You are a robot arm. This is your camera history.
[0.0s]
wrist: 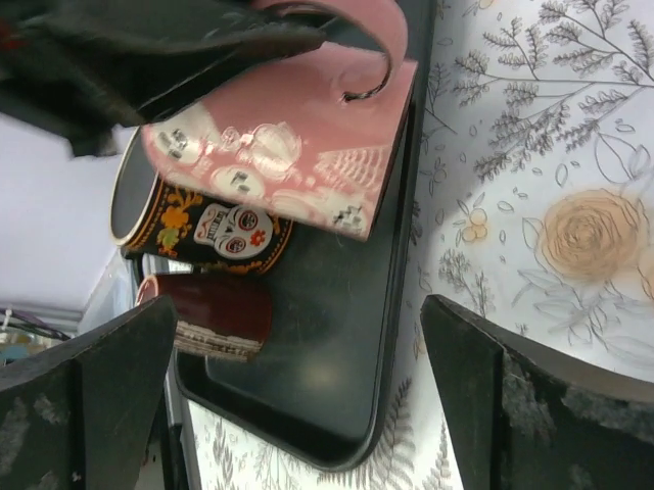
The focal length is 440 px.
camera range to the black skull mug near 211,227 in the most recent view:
0.303 m
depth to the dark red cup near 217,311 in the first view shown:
0.311 m
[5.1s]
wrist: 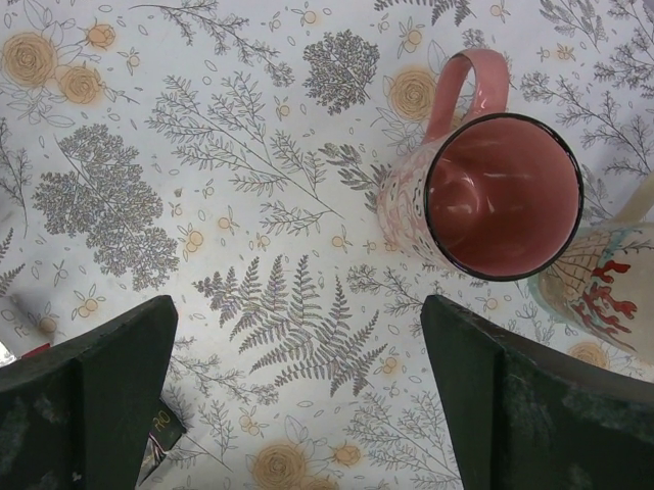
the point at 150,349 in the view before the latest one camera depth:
0.122 m
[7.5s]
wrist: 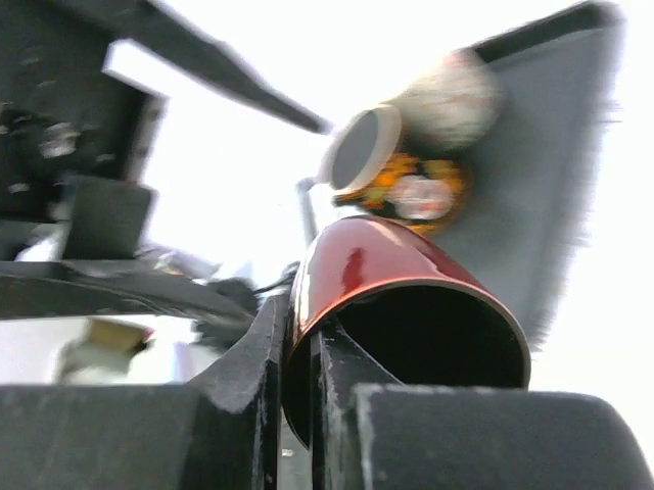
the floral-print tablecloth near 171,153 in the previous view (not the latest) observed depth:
0.327 m
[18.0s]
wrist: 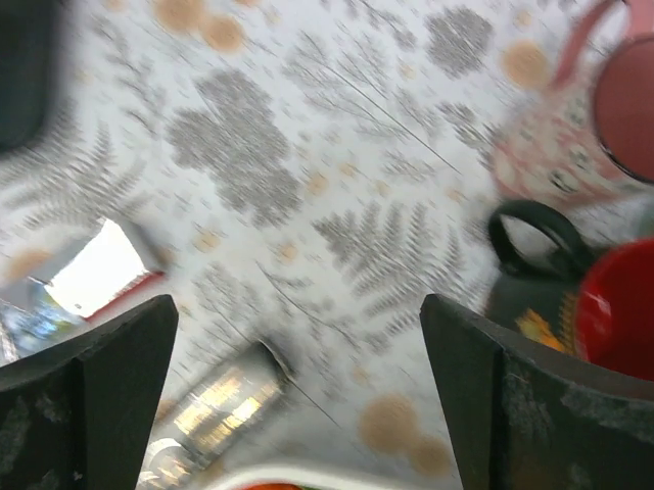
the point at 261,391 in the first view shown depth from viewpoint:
0.326 m
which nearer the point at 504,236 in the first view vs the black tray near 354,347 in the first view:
the point at 504,236 in the first view
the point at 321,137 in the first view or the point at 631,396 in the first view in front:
the point at 631,396 in the first view
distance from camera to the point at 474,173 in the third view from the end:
0.333 m
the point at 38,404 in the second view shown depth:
0.070 m
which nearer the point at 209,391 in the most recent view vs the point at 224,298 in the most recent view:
the point at 209,391 in the most recent view
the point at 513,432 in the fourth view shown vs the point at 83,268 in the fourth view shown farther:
the point at 83,268 in the fourth view shown
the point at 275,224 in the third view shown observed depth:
0.747 m
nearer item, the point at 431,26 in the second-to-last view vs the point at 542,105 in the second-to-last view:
the point at 542,105 in the second-to-last view
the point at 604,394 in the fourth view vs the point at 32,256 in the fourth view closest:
the point at 604,394 in the fourth view
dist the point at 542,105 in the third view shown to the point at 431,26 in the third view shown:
0.265 m
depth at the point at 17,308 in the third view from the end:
0.318 m
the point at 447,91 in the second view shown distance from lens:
0.280 m
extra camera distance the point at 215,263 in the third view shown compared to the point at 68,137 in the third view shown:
0.721 m
